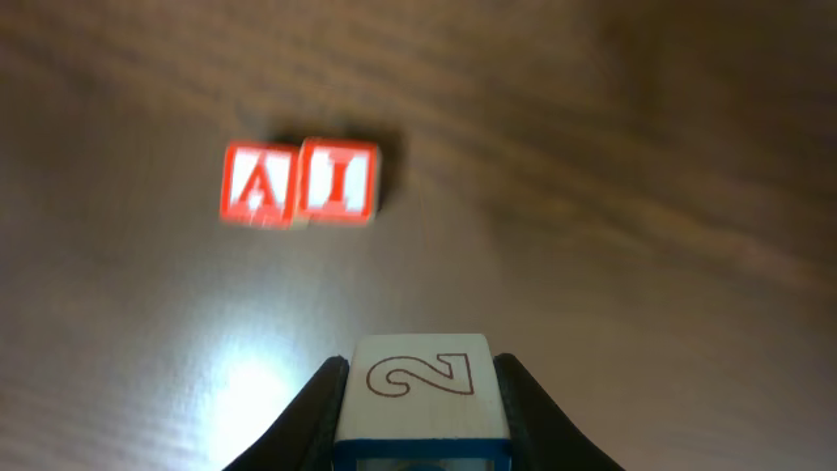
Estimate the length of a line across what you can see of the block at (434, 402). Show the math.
Physical size: about 2.8 cm
Endpoints: (343, 402), (501, 402)
Apparent size = 501 - 343 = 158 px
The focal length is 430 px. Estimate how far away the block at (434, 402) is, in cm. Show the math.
Depth = focal length * physical size / apparent size = 430 * 2.8 / 158 = 7.6 cm
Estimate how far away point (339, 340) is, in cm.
20.2
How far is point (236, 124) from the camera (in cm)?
19.7
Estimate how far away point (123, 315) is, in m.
0.20
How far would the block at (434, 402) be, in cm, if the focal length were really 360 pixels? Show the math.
Depth = focal length * physical size / apparent size = 360 * 2.8 / 158 = 6.4 cm
